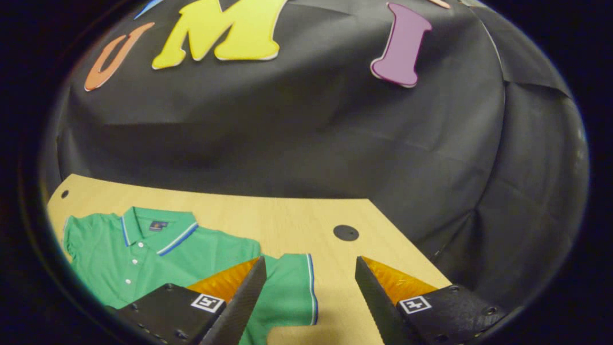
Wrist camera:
1. Depth of the spot at (255, 136) from the viewer? Roughly is fine. Answer in a sentence.
From where the picture was taken, the spot at (255, 136) is about 16 in away.
2. Between the spot at (428, 85) and the spot at (330, 167), what's the distance? Roughly is fine. Answer in a sentence.
Measured point to point, the spot at (428, 85) and the spot at (330, 167) are 15 in apart.
3. Say the depth of the spot at (449, 270). Roughly is fine. Answer in a sentence.
The distance from the camera to the spot at (449, 270) is 18 in.
4. What's the distance between the spot at (449, 270) and the spot at (255, 136)? Roughly is fine. Reply in plain English.
Straight-line distance, the spot at (449, 270) to the spot at (255, 136): 34 in.
5. Is the spot at (324, 160) out past 42 in from the camera?
Nope
